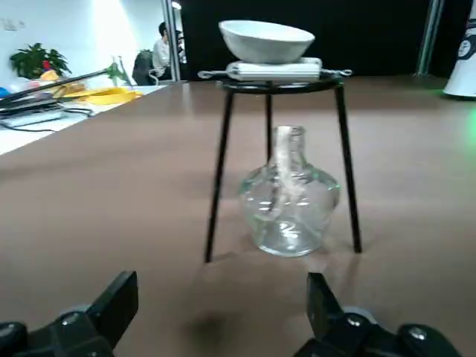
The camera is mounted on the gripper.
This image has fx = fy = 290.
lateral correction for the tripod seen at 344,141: right 80 mm
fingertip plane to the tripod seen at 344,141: 54 mm
